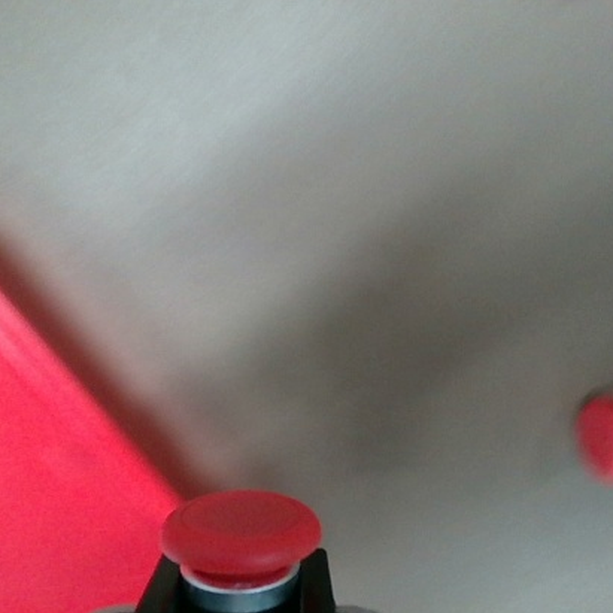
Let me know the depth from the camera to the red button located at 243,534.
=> I'd estimate 13.0 centimetres.
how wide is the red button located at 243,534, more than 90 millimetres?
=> no
